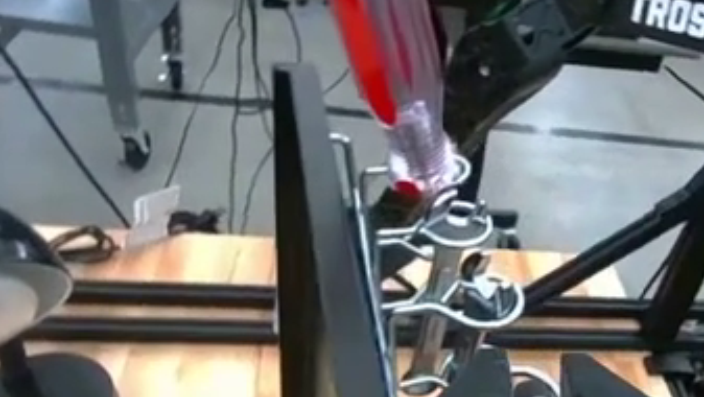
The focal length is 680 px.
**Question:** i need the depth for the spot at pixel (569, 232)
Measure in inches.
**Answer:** About 96.0 inches from the camera.

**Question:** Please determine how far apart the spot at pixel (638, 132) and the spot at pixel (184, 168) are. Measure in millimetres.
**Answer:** Somewhere around 2010 millimetres.

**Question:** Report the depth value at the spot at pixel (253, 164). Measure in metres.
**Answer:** 2.695 metres from the camera.

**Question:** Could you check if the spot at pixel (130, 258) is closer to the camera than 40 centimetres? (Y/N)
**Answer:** N

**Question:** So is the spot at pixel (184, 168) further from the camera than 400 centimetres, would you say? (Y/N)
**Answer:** N

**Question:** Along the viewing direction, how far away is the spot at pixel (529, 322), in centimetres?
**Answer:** 77.8 centimetres from the camera.

